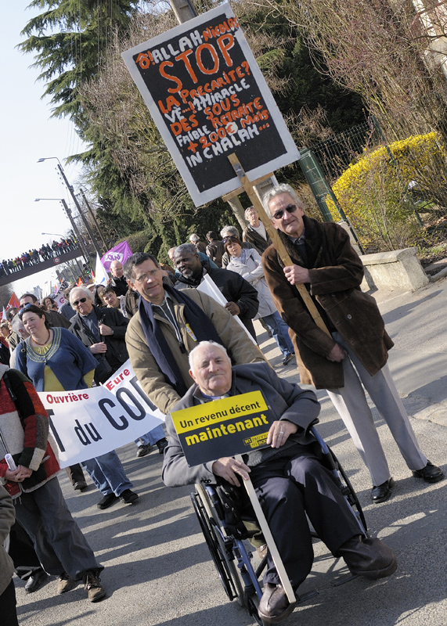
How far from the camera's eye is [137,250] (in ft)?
110

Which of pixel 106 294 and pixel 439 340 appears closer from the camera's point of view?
pixel 439 340

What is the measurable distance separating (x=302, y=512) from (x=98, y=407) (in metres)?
3.60

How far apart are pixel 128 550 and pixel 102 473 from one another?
4.96 ft

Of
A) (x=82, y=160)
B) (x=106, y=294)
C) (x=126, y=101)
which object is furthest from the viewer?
(x=82, y=160)

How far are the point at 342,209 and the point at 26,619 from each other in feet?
27.0

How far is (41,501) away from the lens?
16.3 feet

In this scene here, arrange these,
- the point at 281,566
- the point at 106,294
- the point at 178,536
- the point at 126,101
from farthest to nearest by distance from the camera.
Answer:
the point at 126,101 → the point at 106,294 → the point at 178,536 → the point at 281,566

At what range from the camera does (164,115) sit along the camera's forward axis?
16.8 ft

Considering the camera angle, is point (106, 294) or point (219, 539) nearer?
point (219, 539)

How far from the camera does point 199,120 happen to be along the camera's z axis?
508 centimetres

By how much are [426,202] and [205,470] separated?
9252mm

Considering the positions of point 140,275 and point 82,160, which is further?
point 82,160

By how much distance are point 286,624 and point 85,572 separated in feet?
6.51

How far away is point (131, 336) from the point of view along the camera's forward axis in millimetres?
4699

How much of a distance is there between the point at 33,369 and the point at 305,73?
2073 cm

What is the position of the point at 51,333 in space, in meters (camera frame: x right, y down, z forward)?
(-1.70, 0.20, 6.68)

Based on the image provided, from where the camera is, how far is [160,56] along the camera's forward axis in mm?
5066

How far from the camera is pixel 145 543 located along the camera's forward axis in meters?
5.72

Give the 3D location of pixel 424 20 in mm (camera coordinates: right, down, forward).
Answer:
(3630, -5276, 12234)

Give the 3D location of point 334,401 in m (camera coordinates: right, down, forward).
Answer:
(0.75, 0.60, 4.59)

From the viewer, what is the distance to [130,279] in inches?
180

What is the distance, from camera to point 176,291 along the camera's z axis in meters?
4.55
